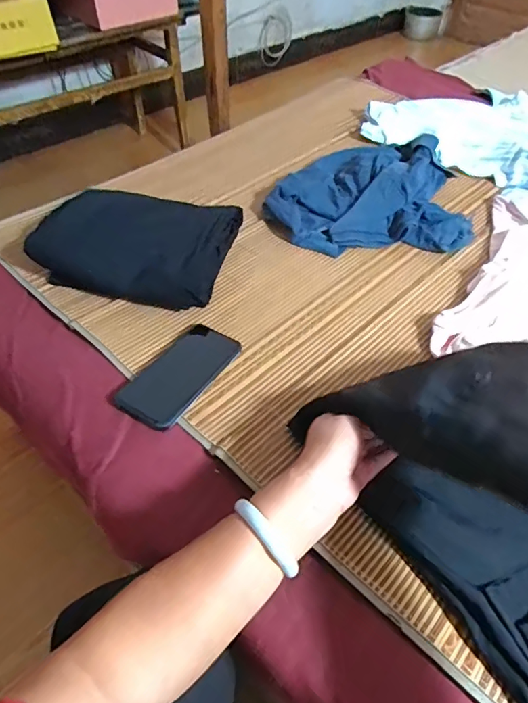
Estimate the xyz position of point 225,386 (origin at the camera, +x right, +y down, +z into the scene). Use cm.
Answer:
(-4.7, 4.2, 57.2)

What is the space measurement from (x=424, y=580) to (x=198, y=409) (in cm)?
28.9

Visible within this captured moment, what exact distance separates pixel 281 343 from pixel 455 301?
270 millimetres

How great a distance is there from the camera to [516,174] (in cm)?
90.1

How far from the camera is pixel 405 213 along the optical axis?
0.785m

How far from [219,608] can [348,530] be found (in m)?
0.145

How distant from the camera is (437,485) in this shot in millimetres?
477

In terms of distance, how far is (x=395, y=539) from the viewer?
438 mm

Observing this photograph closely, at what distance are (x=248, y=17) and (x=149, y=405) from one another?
78.24 inches

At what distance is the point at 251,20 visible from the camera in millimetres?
1943

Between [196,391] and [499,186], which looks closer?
[196,391]

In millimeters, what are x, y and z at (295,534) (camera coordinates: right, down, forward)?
(26, 153, 392)

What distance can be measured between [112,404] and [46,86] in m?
1.454

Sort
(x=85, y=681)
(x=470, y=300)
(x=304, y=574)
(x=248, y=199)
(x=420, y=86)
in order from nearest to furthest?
(x=85, y=681) → (x=304, y=574) → (x=470, y=300) → (x=248, y=199) → (x=420, y=86)

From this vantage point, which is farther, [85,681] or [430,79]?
[430,79]

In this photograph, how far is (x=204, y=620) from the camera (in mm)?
351

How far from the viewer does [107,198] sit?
74.6 cm

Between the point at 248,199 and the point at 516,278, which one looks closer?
the point at 516,278

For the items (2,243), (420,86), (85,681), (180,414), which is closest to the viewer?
(85,681)

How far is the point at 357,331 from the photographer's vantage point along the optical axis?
0.648 m

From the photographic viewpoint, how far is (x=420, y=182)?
812mm

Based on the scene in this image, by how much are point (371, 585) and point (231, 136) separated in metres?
0.891

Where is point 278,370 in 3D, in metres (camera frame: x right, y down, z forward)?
(0.018, 0.024, 0.597)
